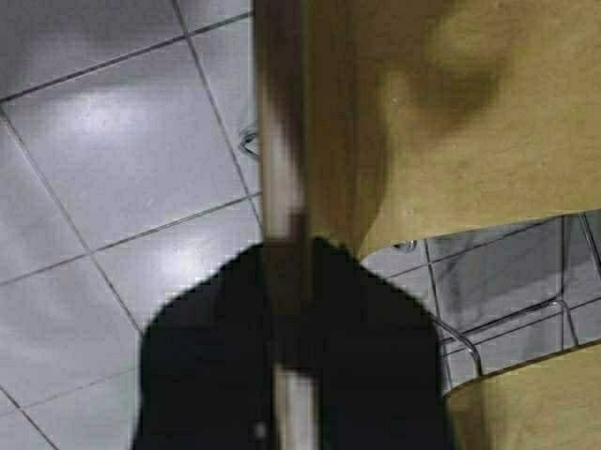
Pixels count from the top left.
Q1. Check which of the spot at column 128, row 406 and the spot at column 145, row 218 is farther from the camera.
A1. the spot at column 128, row 406

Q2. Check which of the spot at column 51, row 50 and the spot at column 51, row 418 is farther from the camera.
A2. the spot at column 51, row 418

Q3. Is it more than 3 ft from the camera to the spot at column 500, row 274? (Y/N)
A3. Y

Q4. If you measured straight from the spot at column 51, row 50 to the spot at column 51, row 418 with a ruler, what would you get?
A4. 2.4 ft

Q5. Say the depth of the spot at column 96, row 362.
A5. 3.8 ft

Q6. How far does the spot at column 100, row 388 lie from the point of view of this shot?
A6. 4.0 ft

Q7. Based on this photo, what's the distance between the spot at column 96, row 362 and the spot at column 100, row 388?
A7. 0.2 ft

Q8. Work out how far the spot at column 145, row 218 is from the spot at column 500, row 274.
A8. 2.2 ft

